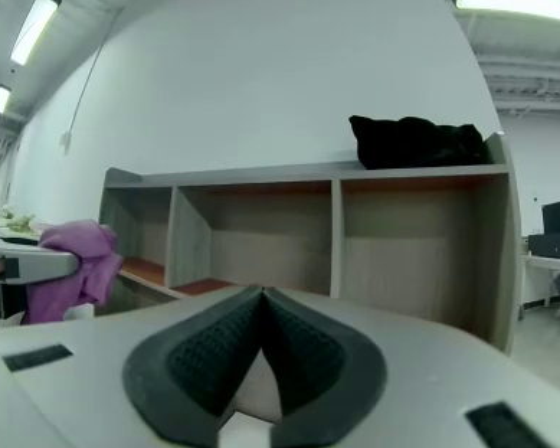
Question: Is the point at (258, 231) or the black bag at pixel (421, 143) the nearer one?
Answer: black bag at pixel (421, 143)

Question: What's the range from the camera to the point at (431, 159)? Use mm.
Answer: 285

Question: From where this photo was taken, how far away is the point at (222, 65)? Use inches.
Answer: 21.2

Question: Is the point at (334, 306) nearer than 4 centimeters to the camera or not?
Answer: No

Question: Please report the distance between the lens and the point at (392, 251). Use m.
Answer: 0.390

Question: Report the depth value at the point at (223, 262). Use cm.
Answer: 50.8

